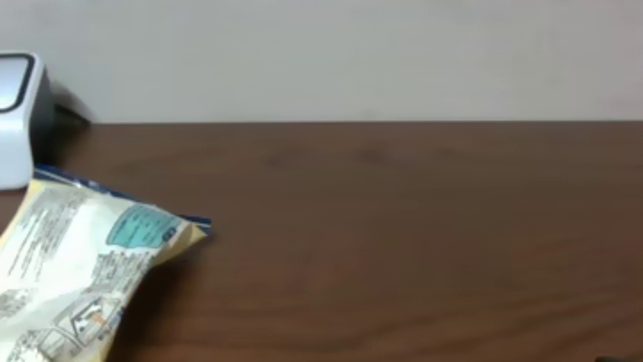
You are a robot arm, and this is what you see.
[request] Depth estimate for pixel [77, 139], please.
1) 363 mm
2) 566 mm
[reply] 2
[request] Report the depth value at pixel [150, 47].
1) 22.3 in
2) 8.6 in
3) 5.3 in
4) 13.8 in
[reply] 1
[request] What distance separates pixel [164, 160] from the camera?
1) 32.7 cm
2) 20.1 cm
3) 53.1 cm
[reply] 3
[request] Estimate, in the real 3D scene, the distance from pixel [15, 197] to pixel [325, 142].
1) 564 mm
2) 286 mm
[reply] 2
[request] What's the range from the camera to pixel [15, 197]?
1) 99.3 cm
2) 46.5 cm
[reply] 2
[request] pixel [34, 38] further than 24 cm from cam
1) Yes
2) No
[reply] 1
